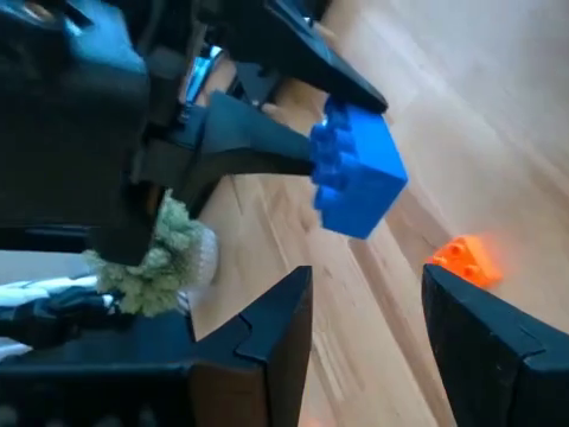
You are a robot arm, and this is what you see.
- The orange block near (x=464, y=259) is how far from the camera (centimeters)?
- 24.6 cm.
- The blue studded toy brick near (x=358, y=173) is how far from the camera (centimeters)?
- 12.4 cm.
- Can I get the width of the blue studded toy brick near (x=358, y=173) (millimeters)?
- 32 mm.
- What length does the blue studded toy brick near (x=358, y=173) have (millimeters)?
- 51 mm.
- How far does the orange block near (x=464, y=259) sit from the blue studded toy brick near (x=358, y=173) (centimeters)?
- 14.9 cm.
